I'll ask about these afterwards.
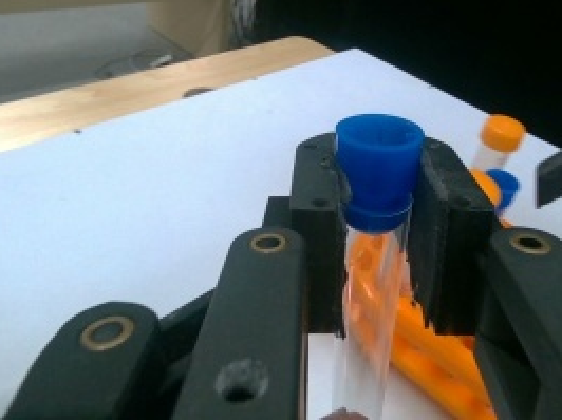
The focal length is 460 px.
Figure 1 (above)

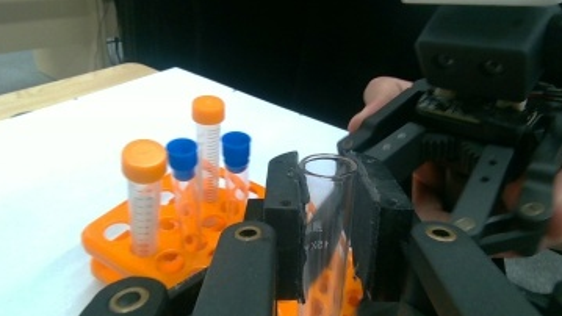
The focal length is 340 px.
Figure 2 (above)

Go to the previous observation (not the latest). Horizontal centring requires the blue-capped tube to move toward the left.
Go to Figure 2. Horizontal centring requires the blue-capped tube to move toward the right.
